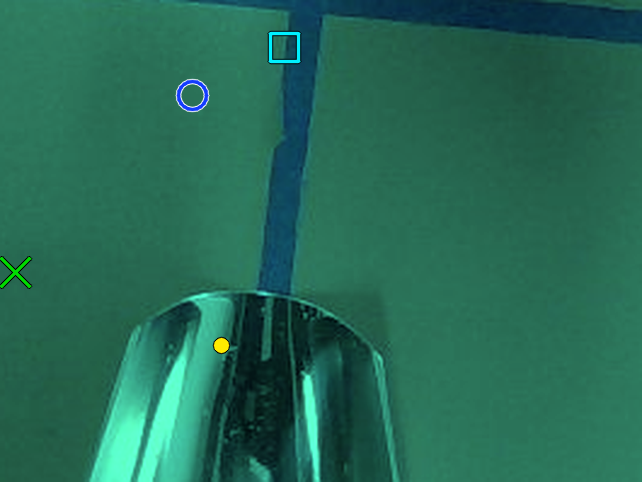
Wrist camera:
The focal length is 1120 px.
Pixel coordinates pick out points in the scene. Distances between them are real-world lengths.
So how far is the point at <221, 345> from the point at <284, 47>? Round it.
Roughly 4 inches.

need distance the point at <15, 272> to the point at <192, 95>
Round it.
The distance is about 3 inches.

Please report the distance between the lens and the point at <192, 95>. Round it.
Estimated at 13 inches.

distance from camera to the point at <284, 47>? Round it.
The point at <284, 47> sits about 13 inches away.

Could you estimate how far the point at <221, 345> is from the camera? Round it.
Its depth is about 13 inches.

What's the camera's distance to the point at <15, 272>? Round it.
About 13 inches from the camera.

